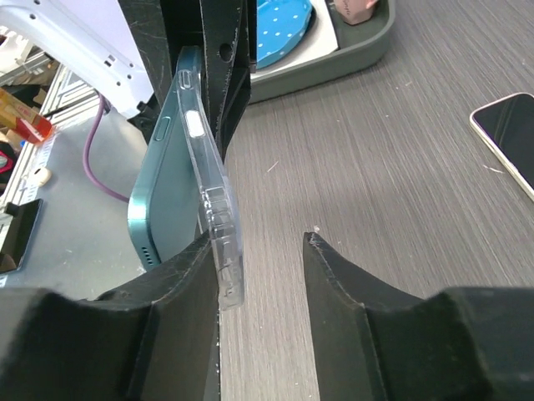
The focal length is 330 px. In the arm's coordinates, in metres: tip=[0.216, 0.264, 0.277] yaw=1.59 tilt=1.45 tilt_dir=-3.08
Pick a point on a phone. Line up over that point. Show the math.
Phone: at (503, 123)
Spot straight below the gripper: (262, 239)
Gap right in the picture: about 0.223 m
Gap up in the picture: about 0.230 m
Picture right, in the arm's axes = (cos(yaw), sin(yaw)) = (cos(1.59), sin(1.59)) = (-0.019, 1.000)
Picture up, in the arm's axes = (-sin(yaw), cos(yaw)) = (-1.000, -0.019)
Move = gap right * picture right + gap up * picture up = 0.223 * (-0.019, 1.000) + 0.230 * (-1.000, -0.019) = (-0.234, 0.219) m
New position = tip + move = (0.216, 0.264) + (-0.234, 0.219) = (-0.018, 0.483) m
Length of the move = sqrt((-0.234)^2 + 0.219^2) = 0.320 m
Lined up to begin with (within 0.02 m)? 0.320 >= 0.02, so no
